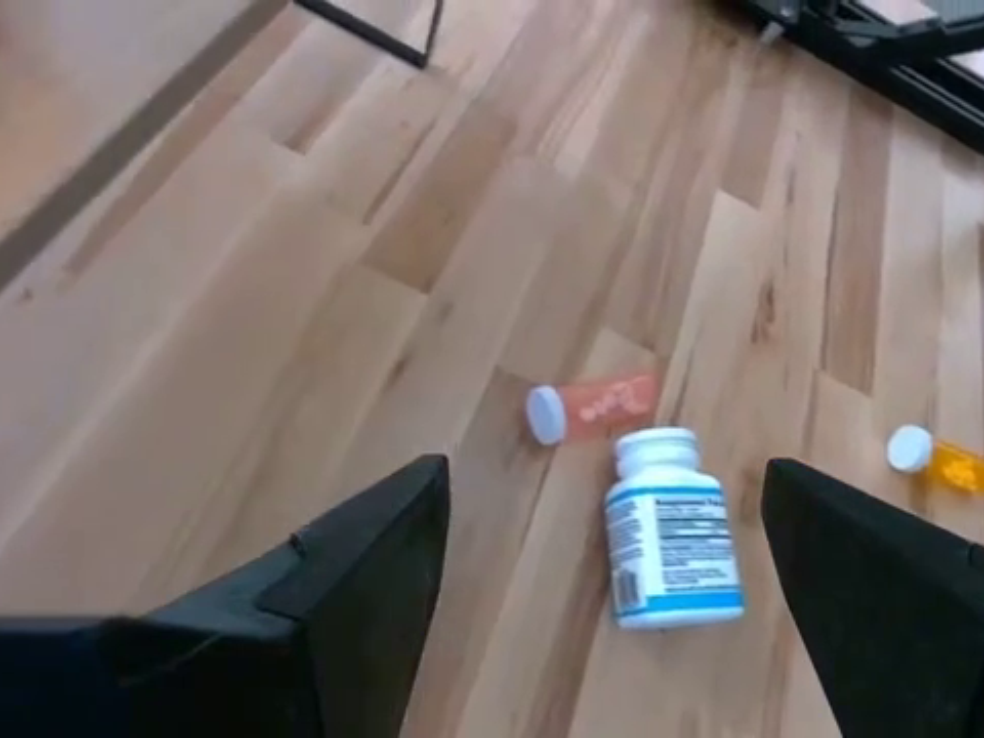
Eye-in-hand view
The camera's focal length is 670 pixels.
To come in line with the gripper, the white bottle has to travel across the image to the left.
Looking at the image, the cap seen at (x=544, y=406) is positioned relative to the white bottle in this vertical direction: up.
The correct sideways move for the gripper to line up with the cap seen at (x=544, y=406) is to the left.
